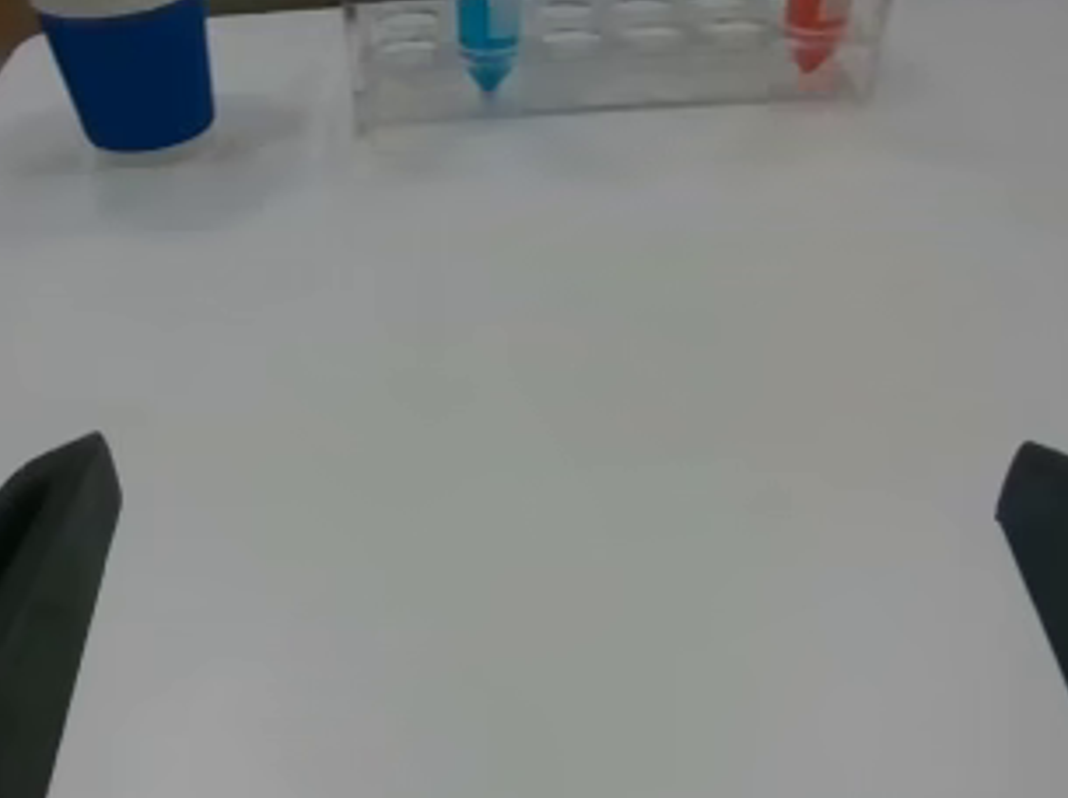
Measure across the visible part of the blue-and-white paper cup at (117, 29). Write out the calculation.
Actual size ≈ 6.6 cm
Edge pixels: (45, 37), (205, 21)
Size in the image = √((205 − 45)² + (37 − 21)²) = 161 px
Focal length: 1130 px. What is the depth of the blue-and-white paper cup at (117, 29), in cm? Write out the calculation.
Depth = focal length × actual size / size in the image = 1130 × 6.6 / 161 = 46.3 cm
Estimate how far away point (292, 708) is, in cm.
28.1
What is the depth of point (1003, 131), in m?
0.49
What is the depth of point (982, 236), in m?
0.42
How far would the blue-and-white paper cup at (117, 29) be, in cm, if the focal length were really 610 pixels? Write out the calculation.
Depth = focal length × actual size / size in the image = 610 × 6.6 / 161 = 25.0 cm
